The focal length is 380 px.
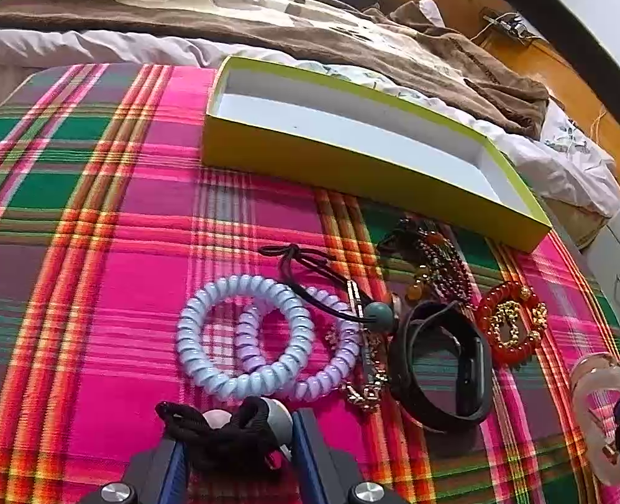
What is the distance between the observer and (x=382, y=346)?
16.5 centimetres

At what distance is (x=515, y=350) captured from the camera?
19.8 centimetres

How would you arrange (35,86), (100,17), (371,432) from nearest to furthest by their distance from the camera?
1. (371,432)
2. (35,86)
3. (100,17)

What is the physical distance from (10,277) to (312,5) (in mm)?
1818

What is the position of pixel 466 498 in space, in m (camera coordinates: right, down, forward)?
(0.073, 0.100, 0.130)

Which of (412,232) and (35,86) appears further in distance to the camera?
(35,86)

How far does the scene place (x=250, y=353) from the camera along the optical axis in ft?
0.46

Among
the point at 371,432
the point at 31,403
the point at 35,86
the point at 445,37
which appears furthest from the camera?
the point at 445,37

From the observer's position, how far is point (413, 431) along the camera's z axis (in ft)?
0.48

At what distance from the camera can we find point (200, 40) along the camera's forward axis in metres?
0.59

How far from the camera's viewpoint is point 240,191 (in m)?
0.22

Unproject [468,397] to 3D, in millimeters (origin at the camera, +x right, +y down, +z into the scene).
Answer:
(76, 63, 158)

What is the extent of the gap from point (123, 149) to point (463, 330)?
0.23 meters

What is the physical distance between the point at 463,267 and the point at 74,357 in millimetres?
220

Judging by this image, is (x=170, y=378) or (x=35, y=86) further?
(x=35, y=86)

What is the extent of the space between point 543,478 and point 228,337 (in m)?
0.18

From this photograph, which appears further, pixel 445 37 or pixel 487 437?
pixel 445 37

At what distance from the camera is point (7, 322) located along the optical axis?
0.12 metres

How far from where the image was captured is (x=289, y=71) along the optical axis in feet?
1.08

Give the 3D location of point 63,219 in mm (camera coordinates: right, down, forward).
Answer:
(-122, -21, 165)

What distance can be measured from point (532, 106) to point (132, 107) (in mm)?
1317

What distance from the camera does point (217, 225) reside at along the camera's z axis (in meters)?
0.19
